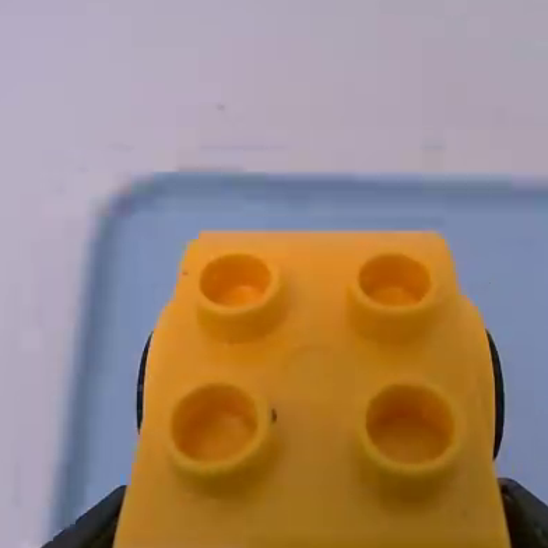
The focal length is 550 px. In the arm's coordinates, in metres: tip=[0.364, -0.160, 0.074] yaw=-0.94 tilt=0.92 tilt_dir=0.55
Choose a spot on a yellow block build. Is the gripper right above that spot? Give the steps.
Yellow block build: at (306, 441)
Where the gripper would land: (316, 513)
Gap right in the picture ≈ -0.004 m
Gap up in the picture ≈ 0.005 m
Picture right, in the arm's axes = (cos(yaw), sin(yaw)) = (cos(-0.94), sin(-0.94)) = (0.590, -0.808)
Picture up, in the arm's axes = (-sin(yaw), cos(yaw)) = (0.808, 0.590)
Move = gap right × picture right + gap up × picture up = -0.004 × (0.590, -0.808) + 0.005 × (0.808, 0.590) = (0.002, 0.006) m
Target = tip + move = (0.364, -0.160) + (0.002, 0.006) = (0.366, -0.154) m
Distance to move = √(0.002² + 0.006²) = 0.006 m
Lined up (within 0.02 m)? 0.006 < 0.02, so yes
